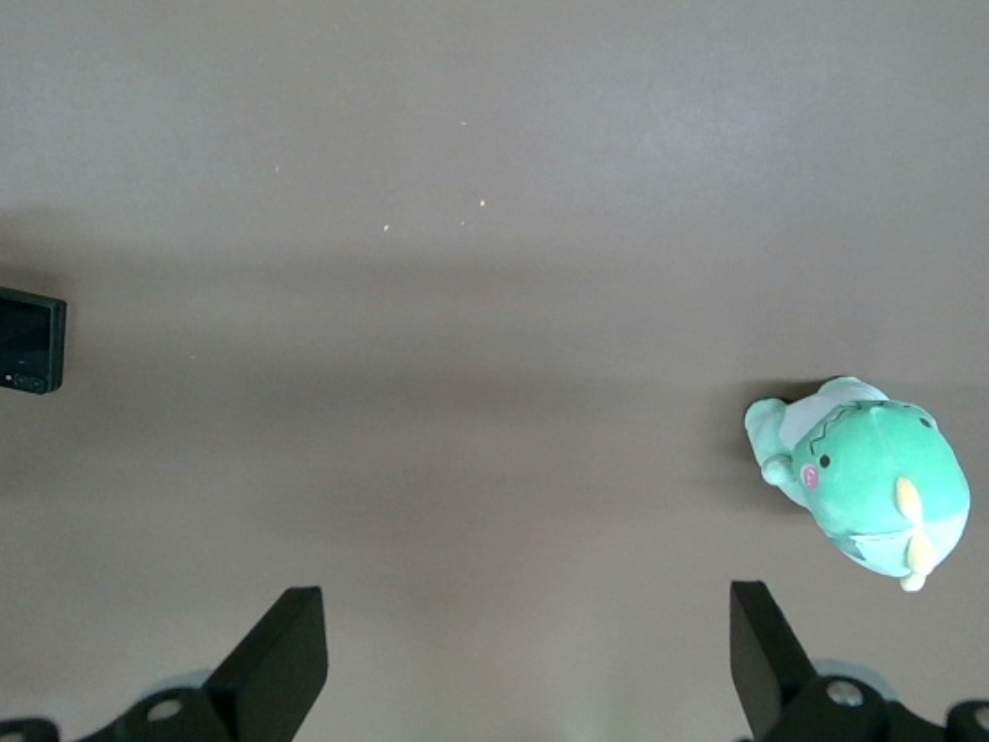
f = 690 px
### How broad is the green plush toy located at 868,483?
0.098 m

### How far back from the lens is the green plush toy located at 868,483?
0.419 m

